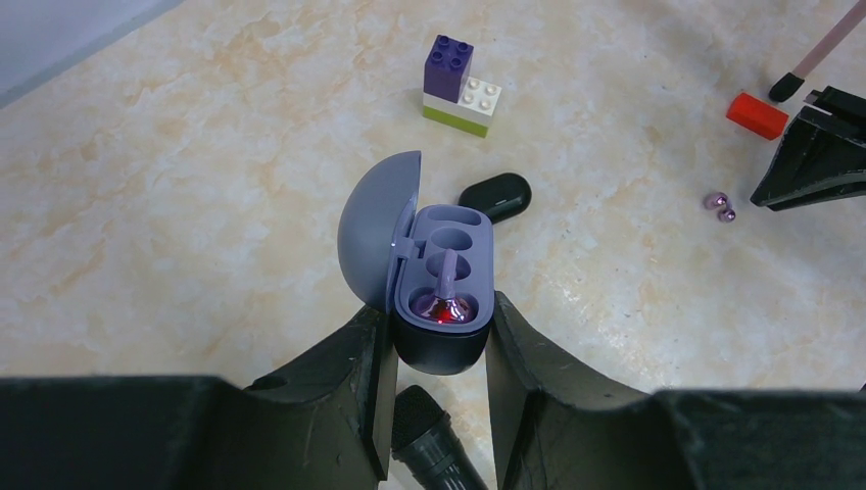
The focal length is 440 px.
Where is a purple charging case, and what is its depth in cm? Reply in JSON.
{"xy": [395, 240], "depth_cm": 12.3}
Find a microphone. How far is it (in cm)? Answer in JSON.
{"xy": [425, 443], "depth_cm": 30.0}
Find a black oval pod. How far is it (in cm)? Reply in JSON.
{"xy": [497, 196], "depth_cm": 37.9}
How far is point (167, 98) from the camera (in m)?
0.419
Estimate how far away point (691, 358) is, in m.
0.371
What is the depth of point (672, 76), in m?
0.453
